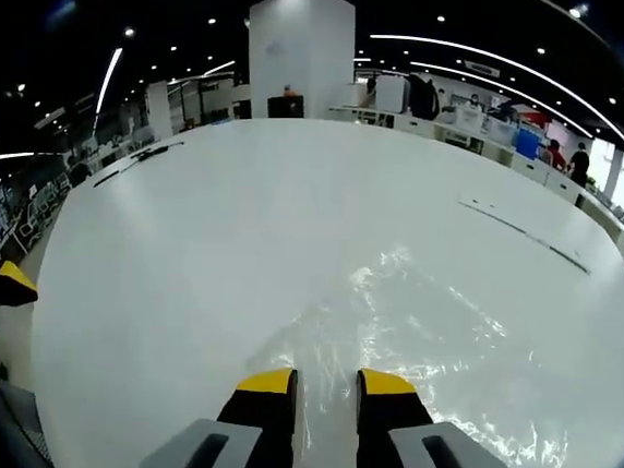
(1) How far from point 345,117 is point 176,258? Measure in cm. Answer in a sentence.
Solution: They're about 257.4 cm apart.
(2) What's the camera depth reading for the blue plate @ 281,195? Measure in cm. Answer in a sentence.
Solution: I can't answer that: there isn't a blue plate in the photo.
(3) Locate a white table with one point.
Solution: 193,219
